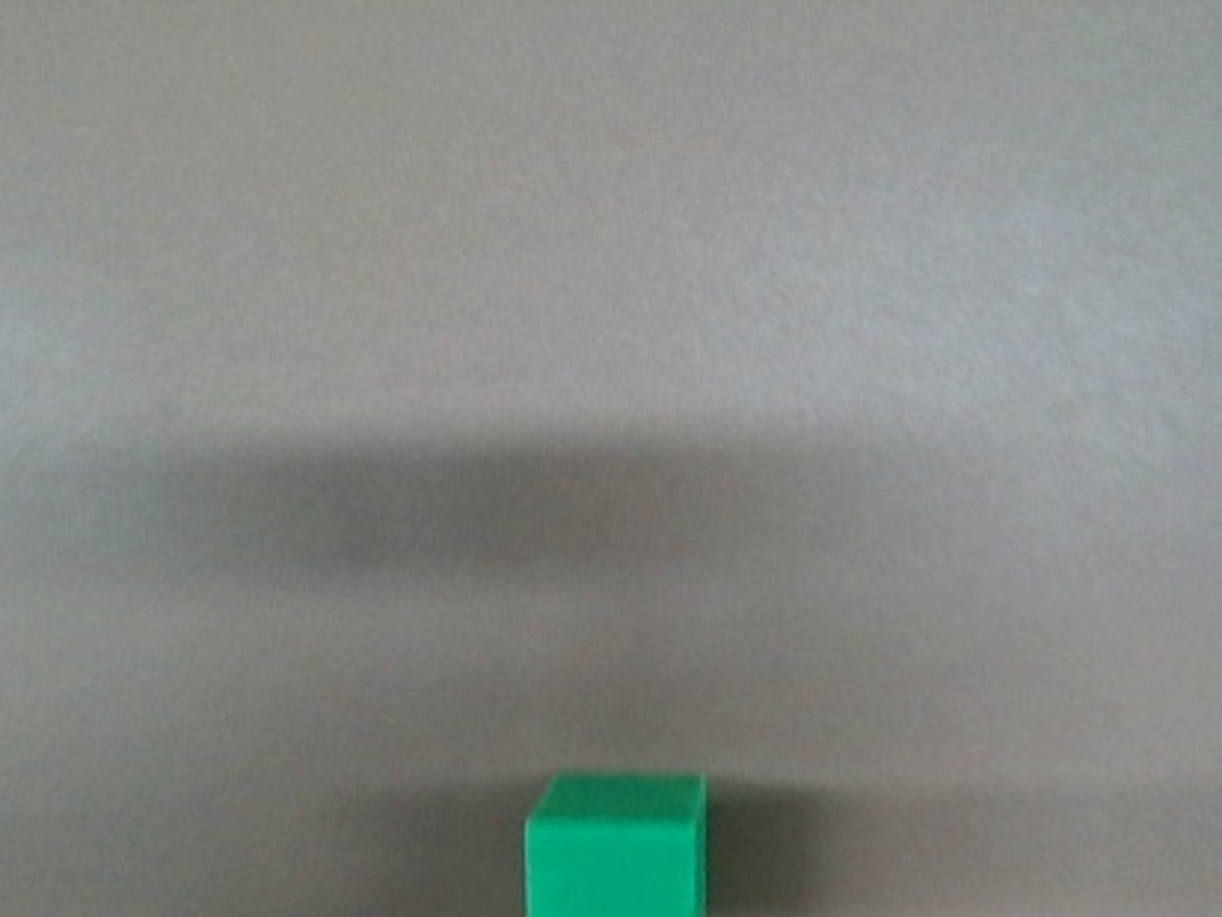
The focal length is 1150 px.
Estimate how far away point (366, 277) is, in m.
0.25
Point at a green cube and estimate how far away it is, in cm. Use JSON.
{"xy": [615, 879], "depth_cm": 23.0}
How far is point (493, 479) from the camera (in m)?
0.25
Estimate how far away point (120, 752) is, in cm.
26.7
